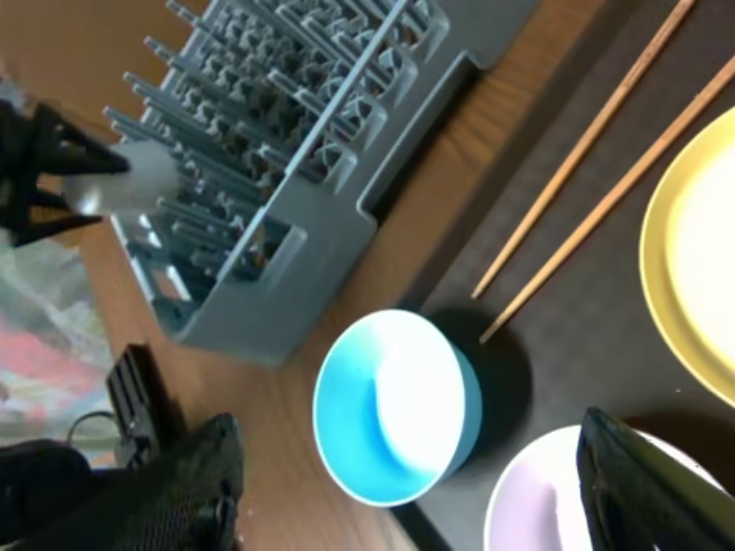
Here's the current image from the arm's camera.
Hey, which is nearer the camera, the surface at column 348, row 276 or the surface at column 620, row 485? the surface at column 620, row 485
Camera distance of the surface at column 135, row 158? 47 centimeters
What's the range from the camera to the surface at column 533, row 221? 33 centimeters
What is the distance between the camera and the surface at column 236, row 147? 58 centimeters
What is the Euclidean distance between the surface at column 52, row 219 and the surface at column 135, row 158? 9 centimeters
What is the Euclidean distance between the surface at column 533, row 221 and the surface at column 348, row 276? 17 centimeters
